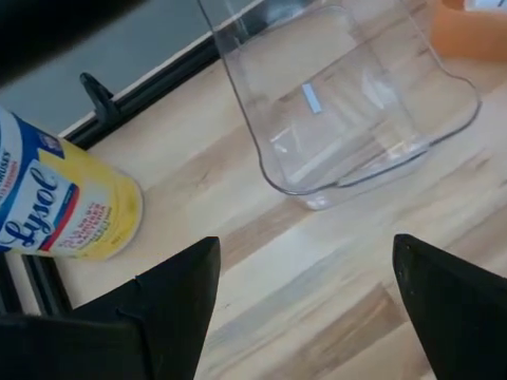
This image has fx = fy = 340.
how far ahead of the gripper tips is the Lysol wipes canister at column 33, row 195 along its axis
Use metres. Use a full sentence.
Along the tool axis, the Lysol wipes canister at column 33, row 195 sits beyond the tool tip by 0.133 metres.
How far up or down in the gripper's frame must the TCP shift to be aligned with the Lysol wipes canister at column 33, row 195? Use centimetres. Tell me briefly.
You'd move 3.0 centimetres down.
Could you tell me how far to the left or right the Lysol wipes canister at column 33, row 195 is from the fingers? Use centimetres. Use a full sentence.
The left-right offset of the Lysol wipes canister at column 33, row 195 with respect to the end effector is 18.8 centimetres to the left.
